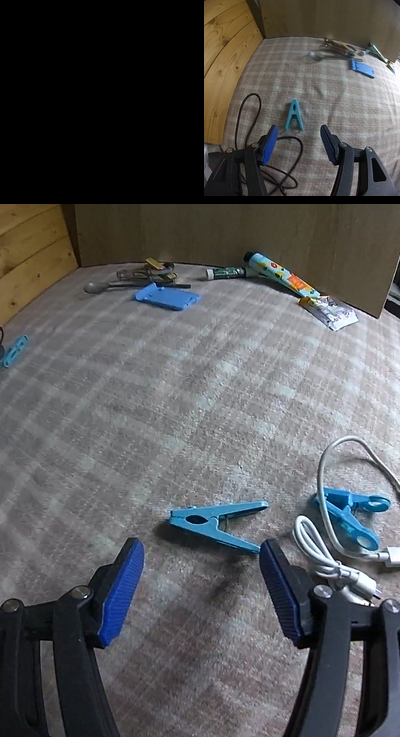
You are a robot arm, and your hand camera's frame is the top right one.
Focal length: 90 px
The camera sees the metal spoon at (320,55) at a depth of 258 millimetres.
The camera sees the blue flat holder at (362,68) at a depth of 236 millimetres.
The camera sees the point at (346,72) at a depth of 233 millimetres.
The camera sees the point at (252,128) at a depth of 179 millimetres.
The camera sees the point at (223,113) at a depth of 177 millimetres.
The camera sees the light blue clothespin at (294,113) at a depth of 176 millimetres.
